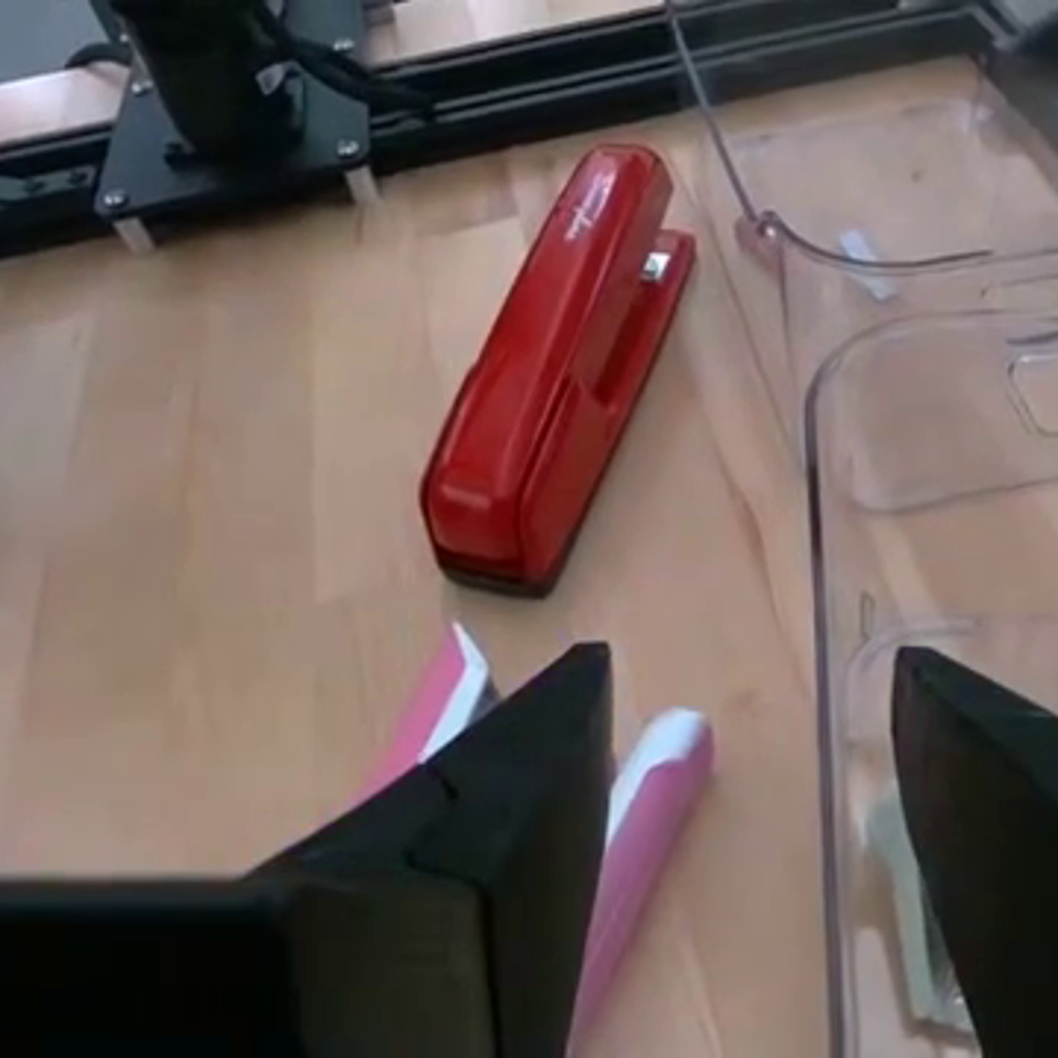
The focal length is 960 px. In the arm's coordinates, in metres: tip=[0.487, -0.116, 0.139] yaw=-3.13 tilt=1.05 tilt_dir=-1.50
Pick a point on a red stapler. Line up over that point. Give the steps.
Red stapler: at (568, 354)
Where the gripper would land: (783, 1004)
Error right in the image ≈ -0.054 m
Error up in the image ≈ 0.176 m
Image right, in the arm's axes = (cos(yaw), sin(yaw)) = (cos(-3.13), sin(-3.13)) = (-1.000, -0.012)
Image up, in the arm's axes = (-sin(yaw), cos(yaw)) = (0.012, -1.000)
Move = error right × image right + error up × image up = -0.054 × (-1.000, -0.012) + 0.176 × (0.012, -1.000) = (0.056, -0.175) m
Goal = tip + move = (0.487, -0.116) + (0.056, -0.175) = (0.543, -0.291) m
Length of the move = √(0.056² + (-0.175)²) = 0.184 m
Lined up already (within 0.02 m)? 0.184 ≥ 0.02, so no
